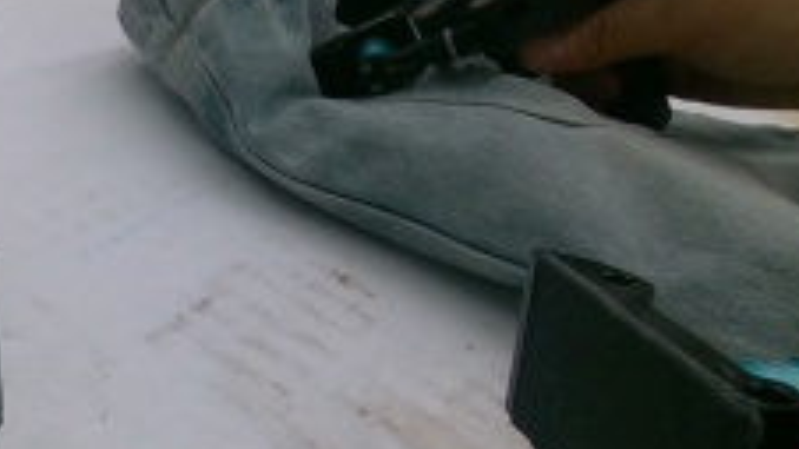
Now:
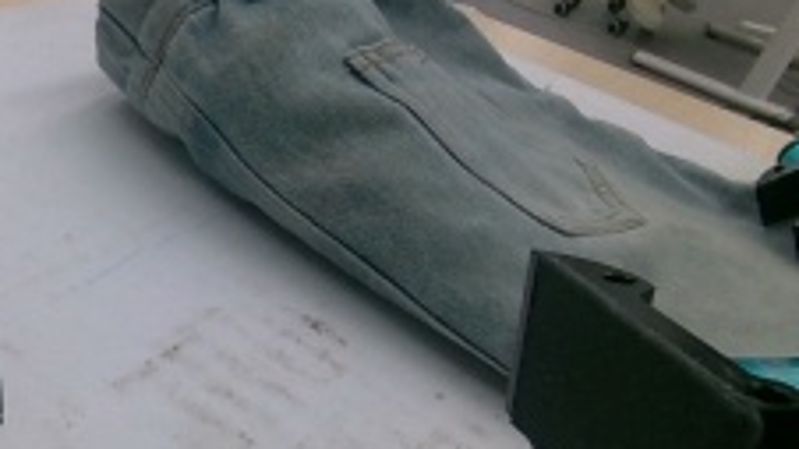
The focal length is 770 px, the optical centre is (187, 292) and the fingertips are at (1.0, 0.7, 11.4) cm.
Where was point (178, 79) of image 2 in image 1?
[200, 48]
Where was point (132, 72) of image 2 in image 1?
[155, 33]
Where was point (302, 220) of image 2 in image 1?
[316, 193]
